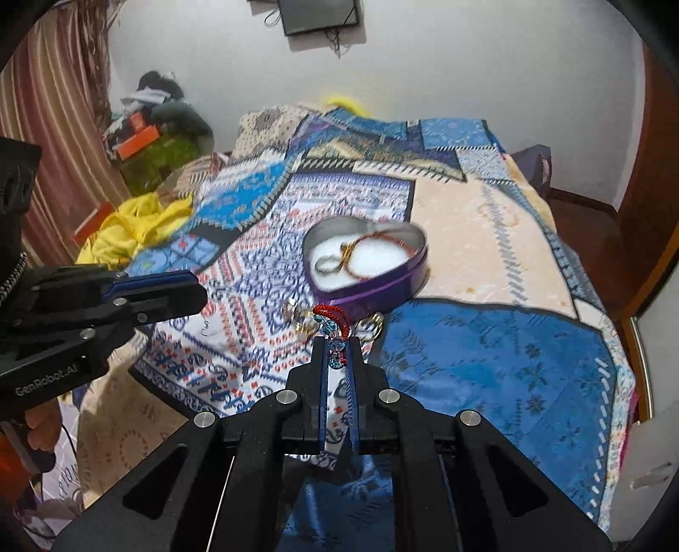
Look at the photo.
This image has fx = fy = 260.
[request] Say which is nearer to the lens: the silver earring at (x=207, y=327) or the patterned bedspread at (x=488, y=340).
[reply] That's the patterned bedspread.
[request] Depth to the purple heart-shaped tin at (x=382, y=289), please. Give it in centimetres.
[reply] The camera is 17.2 cm from the purple heart-shaped tin at (x=382, y=289).
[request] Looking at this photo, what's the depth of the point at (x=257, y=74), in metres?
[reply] I'd estimate 1.147 m.
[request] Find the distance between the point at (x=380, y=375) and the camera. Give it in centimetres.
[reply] That's 9.2 cm.
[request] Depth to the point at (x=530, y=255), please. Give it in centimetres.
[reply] It's about 20.1 cm away.
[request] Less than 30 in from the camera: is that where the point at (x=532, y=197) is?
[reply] yep
